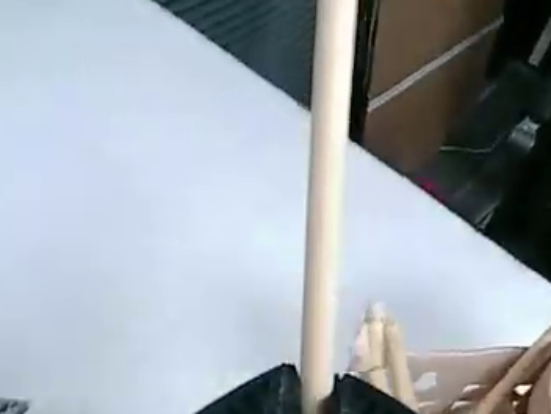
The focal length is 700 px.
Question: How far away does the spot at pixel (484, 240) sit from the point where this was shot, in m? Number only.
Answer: 0.506

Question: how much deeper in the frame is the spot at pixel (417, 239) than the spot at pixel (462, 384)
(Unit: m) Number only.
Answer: 0.211

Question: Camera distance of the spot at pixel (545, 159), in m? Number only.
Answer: 0.755

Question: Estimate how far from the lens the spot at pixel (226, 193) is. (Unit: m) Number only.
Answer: 0.507

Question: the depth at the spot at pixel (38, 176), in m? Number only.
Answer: 0.499

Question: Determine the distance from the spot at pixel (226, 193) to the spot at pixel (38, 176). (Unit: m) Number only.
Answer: 0.125

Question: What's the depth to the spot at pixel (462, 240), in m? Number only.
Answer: 0.504

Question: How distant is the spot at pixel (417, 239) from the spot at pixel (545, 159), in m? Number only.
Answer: 0.327

